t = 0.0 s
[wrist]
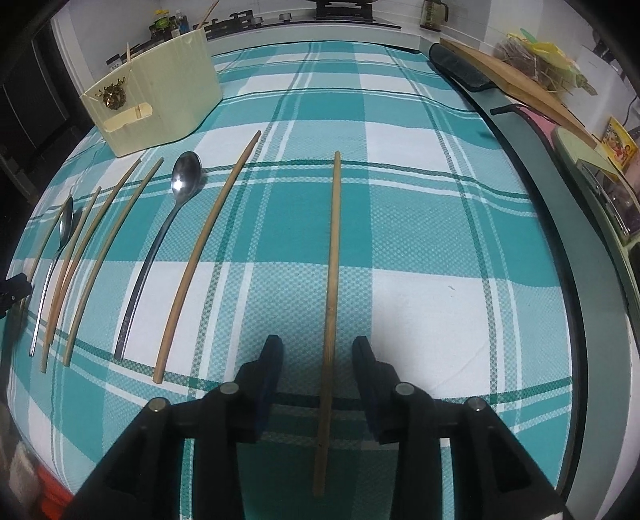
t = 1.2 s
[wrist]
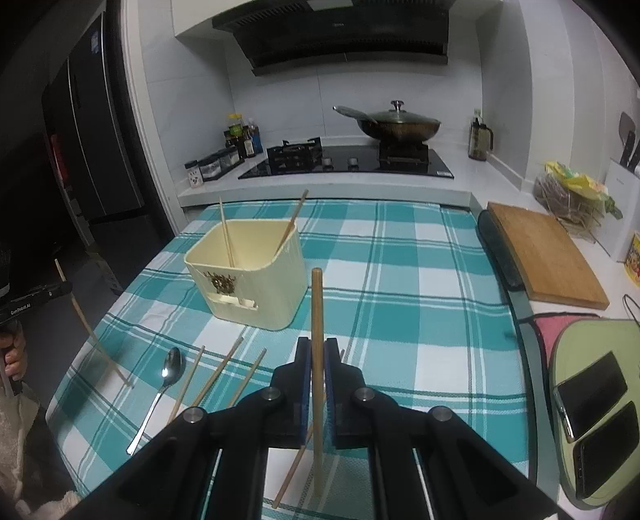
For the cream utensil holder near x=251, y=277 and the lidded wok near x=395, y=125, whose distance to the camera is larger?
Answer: In this photo, of the cream utensil holder near x=251, y=277 and the lidded wok near x=395, y=125, the more distant one is the lidded wok.
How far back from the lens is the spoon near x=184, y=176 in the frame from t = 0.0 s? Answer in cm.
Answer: The estimated depth of the spoon near x=184, y=176 in the frame from t = 0.0 s from the camera is 16.9 cm.
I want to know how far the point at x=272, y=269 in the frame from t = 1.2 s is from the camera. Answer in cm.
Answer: The picture puts the point at x=272, y=269 in the frame from t = 1.2 s at a depth of 31.2 cm.
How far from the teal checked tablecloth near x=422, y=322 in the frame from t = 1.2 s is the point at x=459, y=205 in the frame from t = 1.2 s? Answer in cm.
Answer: The actual distance between the point at x=459, y=205 in the frame from t = 1.2 s and the teal checked tablecloth near x=422, y=322 in the frame from t = 1.2 s is close to 44.0 cm.
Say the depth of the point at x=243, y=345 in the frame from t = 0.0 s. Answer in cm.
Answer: Seen from the camera, the point at x=243, y=345 in the frame from t = 0.0 s lies at a depth of 12.9 cm.
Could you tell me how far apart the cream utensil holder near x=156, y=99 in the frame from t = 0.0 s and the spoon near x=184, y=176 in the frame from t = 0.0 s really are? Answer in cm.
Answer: The direct distance between the cream utensil holder near x=156, y=99 in the frame from t = 0.0 s and the spoon near x=184, y=176 in the frame from t = 0.0 s works out to 12.2 cm.
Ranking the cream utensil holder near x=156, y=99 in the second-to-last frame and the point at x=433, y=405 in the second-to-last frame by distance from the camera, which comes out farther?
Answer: Looking at the cream utensil holder near x=156, y=99 in the second-to-last frame and the point at x=433, y=405 in the second-to-last frame, the one further back is the cream utensil holder near x=156, y=99 in the second-to-last frame.
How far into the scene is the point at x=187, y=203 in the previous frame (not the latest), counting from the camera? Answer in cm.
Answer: The point at x=187, y=203 in the previous frame (not the latest) sits 17.8 cm from the camera.
